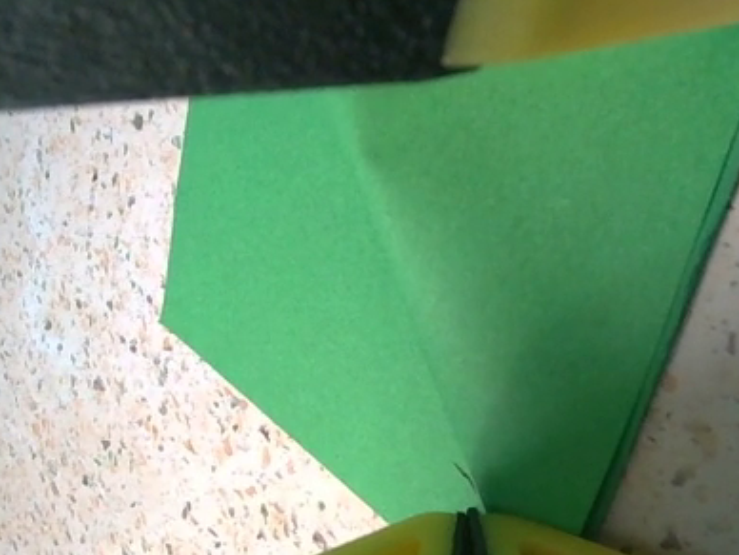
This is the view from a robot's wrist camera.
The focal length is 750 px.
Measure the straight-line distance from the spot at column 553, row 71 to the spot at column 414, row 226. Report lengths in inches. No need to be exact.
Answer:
1 inch
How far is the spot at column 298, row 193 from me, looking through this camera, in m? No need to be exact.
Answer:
0.11 metres
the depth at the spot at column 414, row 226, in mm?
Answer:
96 millimetres
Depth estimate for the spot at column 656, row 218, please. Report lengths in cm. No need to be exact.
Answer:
7 centimetres
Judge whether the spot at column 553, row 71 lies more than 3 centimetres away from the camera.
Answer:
yes
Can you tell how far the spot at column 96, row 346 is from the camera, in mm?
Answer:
177 millimetres
